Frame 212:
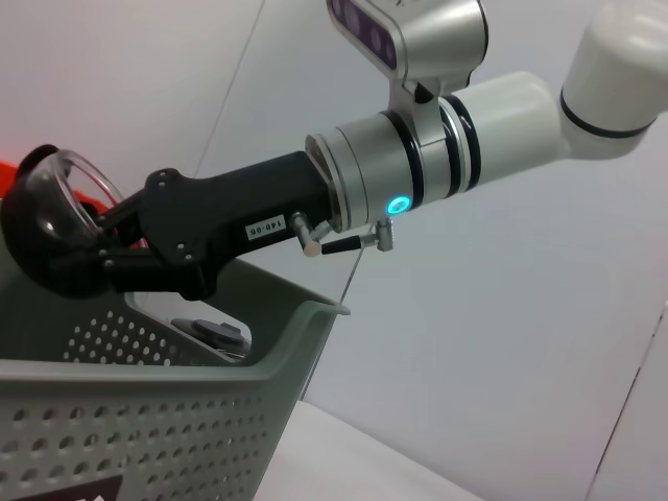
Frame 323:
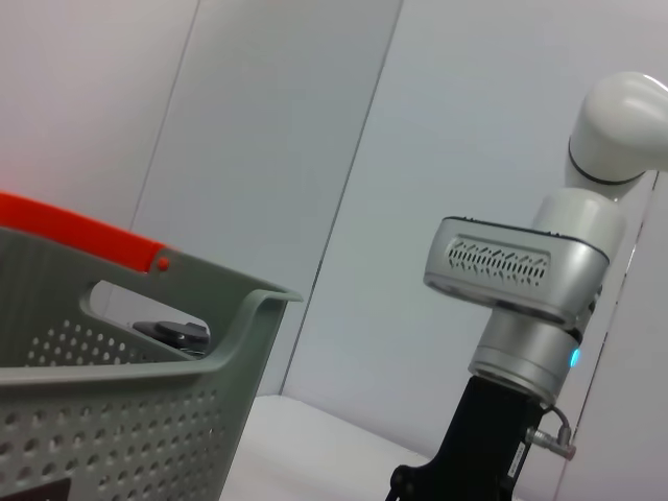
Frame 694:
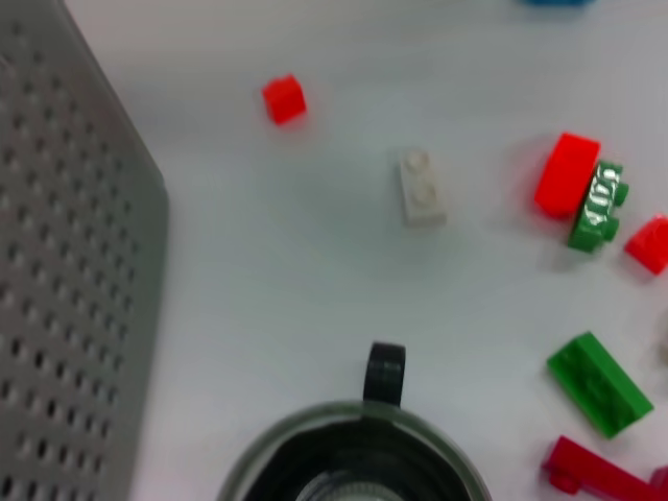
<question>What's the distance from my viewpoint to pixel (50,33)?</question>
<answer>6.7 inches.</answer>
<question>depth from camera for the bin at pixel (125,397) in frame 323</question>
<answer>9.7 inches.</answer>
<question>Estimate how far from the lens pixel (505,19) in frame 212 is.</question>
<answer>34.5 inches.</answer>
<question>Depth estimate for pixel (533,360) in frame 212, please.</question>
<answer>32.1 inches.</answer>
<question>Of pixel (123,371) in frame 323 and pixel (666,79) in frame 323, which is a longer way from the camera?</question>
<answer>Pixel (666,79) in frame 323.</answer>
